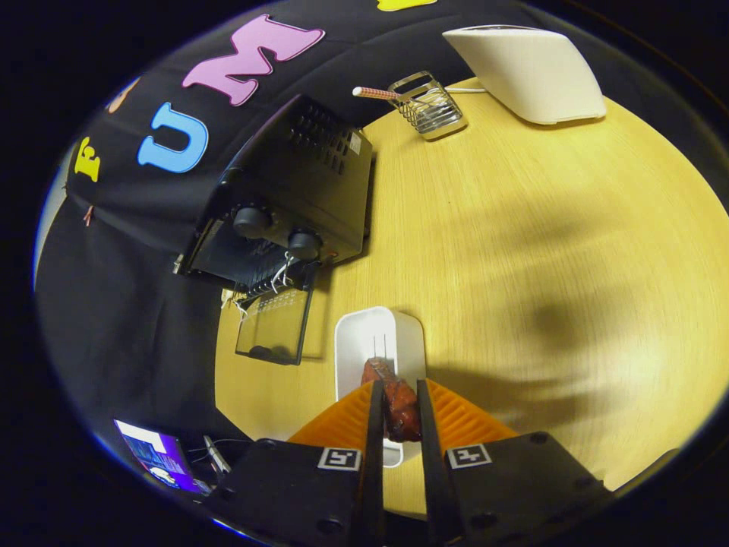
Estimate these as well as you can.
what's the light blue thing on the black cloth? it's a letter u.
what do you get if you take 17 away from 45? 28
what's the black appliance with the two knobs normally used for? toasting or baking food
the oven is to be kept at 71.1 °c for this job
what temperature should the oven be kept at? 71.1 °c
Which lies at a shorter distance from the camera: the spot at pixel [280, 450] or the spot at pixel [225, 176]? the spot at pixel [280, 450]
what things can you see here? there's a toaster oven, a white container, a small wire basket, a white tapered object, some colorful letters and a gripper with orange parts, around a wooden table.
